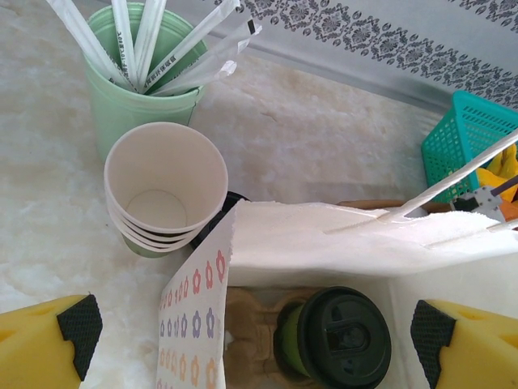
How far apart are the jaw tips and the mint-green holder seen at [119, 109]? Use metres. Round it. Answer: roughly 0.23 m
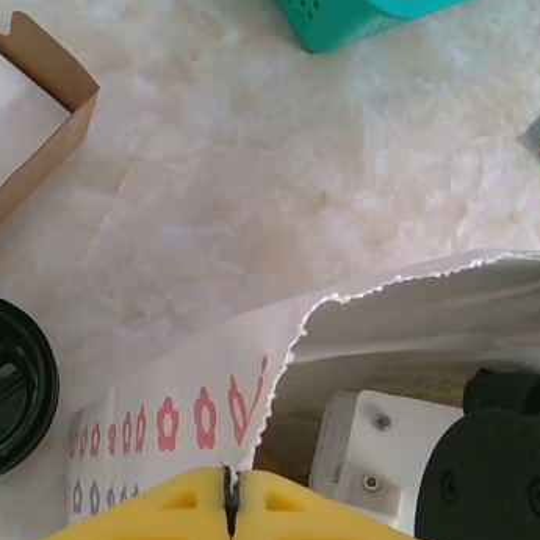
How far apart are the jaw tips and the brown cardboard box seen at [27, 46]? Use metres. Round it. Answer: roughly 0.31 m
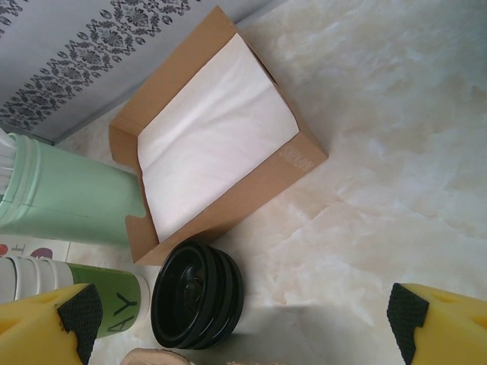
How far apart are the jaw tips and the cardboard box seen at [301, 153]? Use metres. Round it. Answer: roughly 0.17 m
